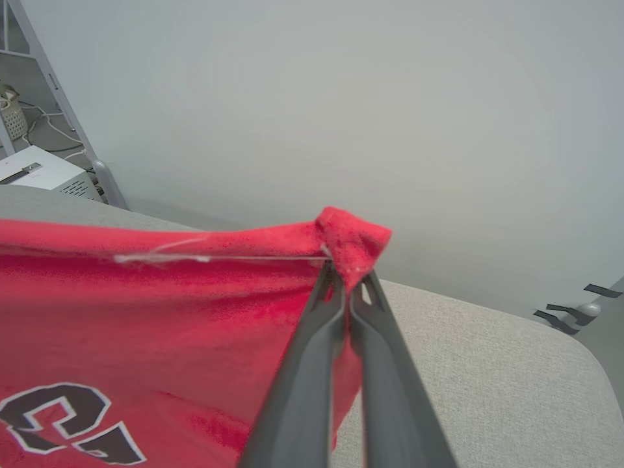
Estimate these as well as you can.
**Let me know the depth of the spot at (250, 48). (in millimeters)**
Maybe 482 mm.

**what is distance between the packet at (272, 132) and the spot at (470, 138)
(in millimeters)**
There isn't a packet in this view.

**Locate the table with one point.**
(493, 364)

**What's the as-the-crow-flies distance from the spot at (540, 17) to the spot at (593, 79)? (in millimeters)**
104 mm

